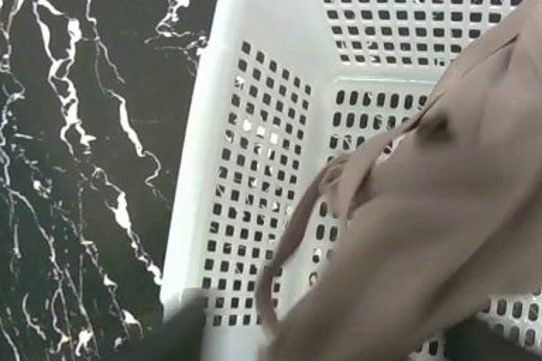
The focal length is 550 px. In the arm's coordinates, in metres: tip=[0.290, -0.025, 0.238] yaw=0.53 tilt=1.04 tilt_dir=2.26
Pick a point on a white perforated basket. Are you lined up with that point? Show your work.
White perforated basket: at (336, 33)
Going straight down, the gripper lands at: (416, 307)
Error right in the image ≈ -0.037 m
Error up in the image ≈ 0.169 m
Image right, in the arm's axes = (cos(yaw), sin(yaw)) = (cos(0.53), sin(0.53)) = (0.863, 0.506)
Image up, in the arm's axes = (-sin(yaw), cos(yaw)) = (-0.506, 0.863)
Move = error right × image right + error up × image up = -0.037 × (0.863, 0.506) + 0.169 × (-0.506, 0.863) = (-0.117, 0.127) m
New position = tip + move = (0.290, -0.025) + (-0.117, 0.127) = (0.173, 0.102) m
Distance to move = √((-0.117)² + 0.127²) = 0.173 m
Lined up (within 0.02 m)? 0.173 ≥ 0.02, so no
